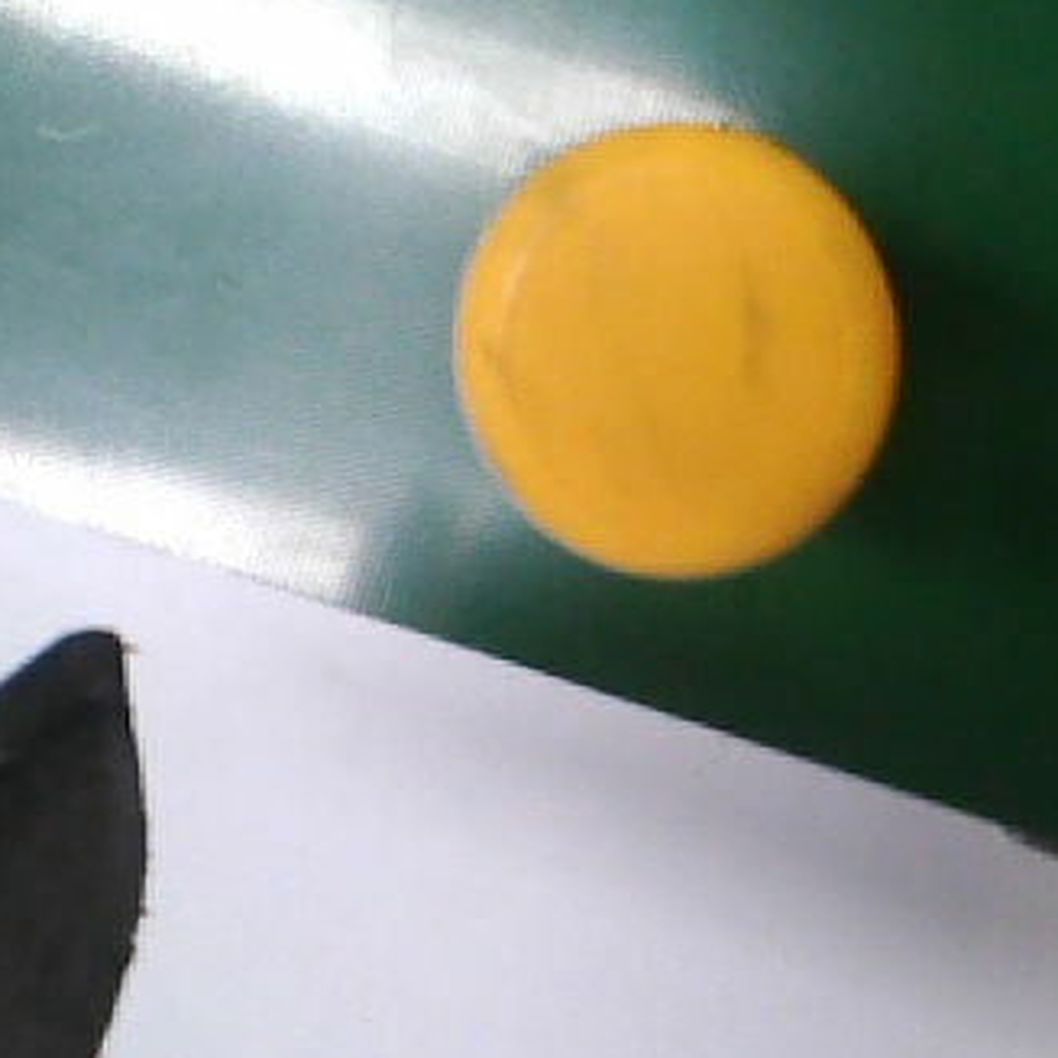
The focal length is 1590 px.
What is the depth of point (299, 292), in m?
0.209
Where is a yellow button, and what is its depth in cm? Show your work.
Location: (674, 315)
Edge pixels: (576, 147), (778, 553)
Apparent span = sqrt((778 - 576)^2 + (553 - 147)^2) = 453 px
Actual span: about 4.2 cm
Distance from the camera = focal length * actual span / apparent span = 1590 * 4.2 / 453 = 14.7 cm
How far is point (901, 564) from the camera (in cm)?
20.9
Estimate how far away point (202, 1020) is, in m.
0.288
